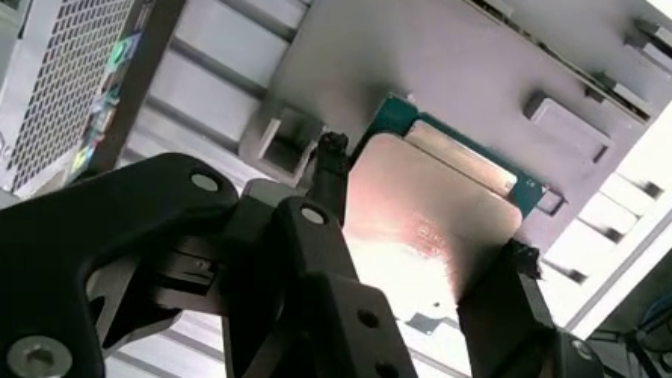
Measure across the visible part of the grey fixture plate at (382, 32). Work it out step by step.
True size ≈ 21.5 cm
Edge pixels: (317, 0), (621, 159)
Apparent size = √((621 - 317)² + (159 - 0)²) = 343 px
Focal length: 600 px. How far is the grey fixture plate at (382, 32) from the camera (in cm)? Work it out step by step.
Depth = focal length × true size / apparent size = 600 × 21.5 / 343 = 37.6 cm
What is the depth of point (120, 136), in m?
0.36
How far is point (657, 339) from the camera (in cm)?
148.5
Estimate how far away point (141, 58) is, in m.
0.34
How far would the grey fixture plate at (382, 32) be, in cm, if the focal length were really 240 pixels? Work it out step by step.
Depth = focal length × true size / apparent size = 240 × 21.5 / 343 = 15.0 cm
